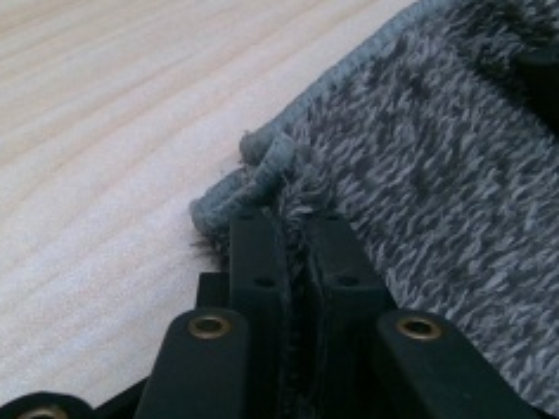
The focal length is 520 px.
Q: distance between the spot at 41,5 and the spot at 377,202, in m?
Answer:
0.122 m
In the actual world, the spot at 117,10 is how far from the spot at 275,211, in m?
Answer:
0.096 m
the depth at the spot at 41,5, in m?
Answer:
0.154 m
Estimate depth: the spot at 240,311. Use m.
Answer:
0.075 m
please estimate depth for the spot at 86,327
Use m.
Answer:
0.108 m
